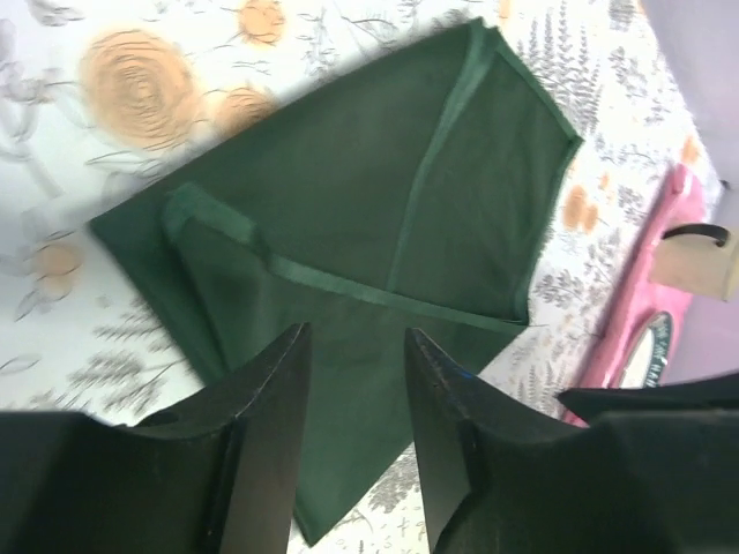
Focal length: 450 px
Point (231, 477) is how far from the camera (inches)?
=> 2.5 in
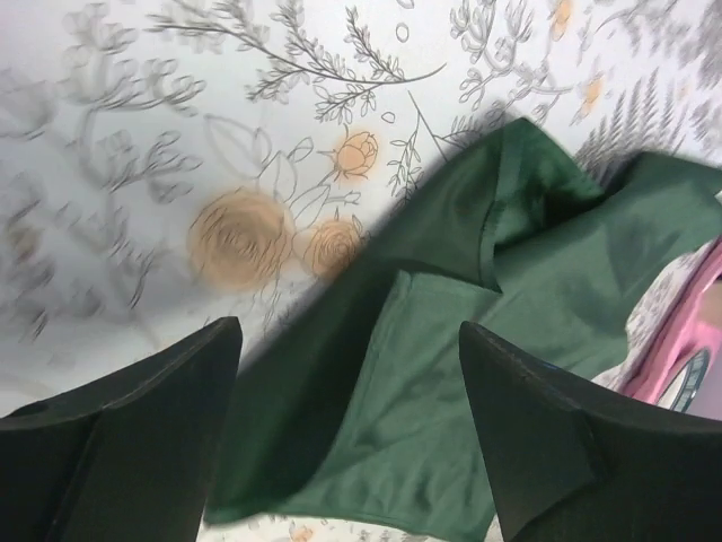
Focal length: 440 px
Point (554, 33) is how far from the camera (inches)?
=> 8.9 in
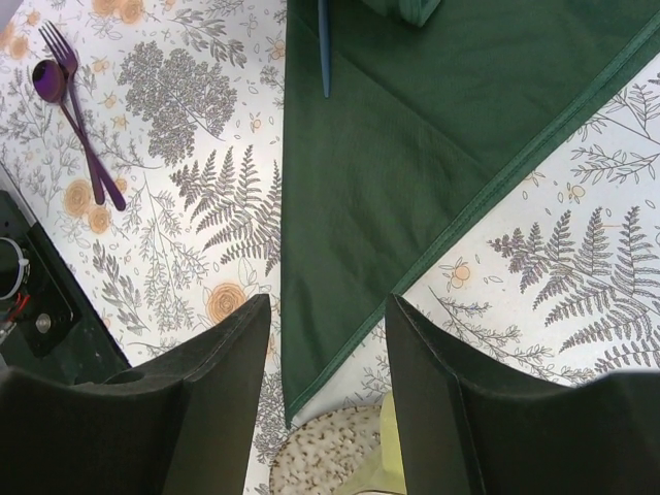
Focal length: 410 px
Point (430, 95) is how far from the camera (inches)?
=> 11.8 in
